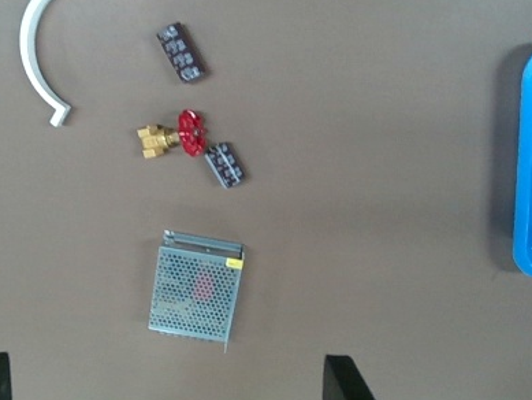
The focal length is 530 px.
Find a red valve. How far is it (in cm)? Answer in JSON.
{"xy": [190, 126], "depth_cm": 57.9}
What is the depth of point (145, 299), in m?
0.68
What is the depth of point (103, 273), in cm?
67.2
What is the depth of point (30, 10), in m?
0.58
